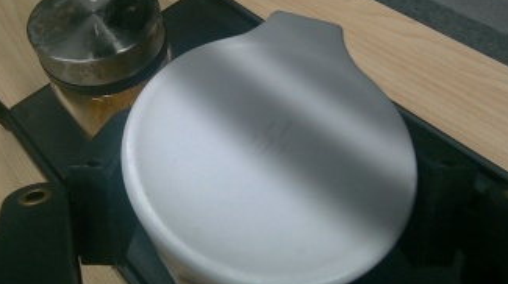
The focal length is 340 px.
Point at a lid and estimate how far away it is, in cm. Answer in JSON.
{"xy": [96, 24], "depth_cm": 15.8}
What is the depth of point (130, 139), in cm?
7.4
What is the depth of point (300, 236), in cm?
6.5
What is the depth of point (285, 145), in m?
0.08
